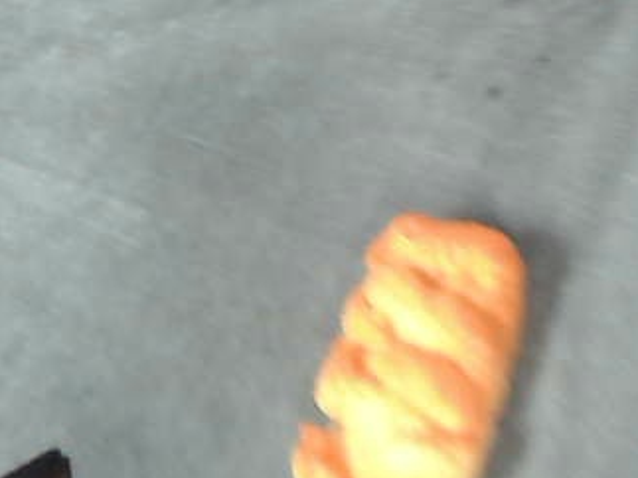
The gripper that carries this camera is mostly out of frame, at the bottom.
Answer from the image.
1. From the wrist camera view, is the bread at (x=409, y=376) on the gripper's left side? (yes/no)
No.
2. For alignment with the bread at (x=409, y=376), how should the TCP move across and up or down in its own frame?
It's 1.5 centimetres right and 6.3 centimetres down in the gripper's frame.
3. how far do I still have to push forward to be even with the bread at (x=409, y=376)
Close to 14.3 centimetres.
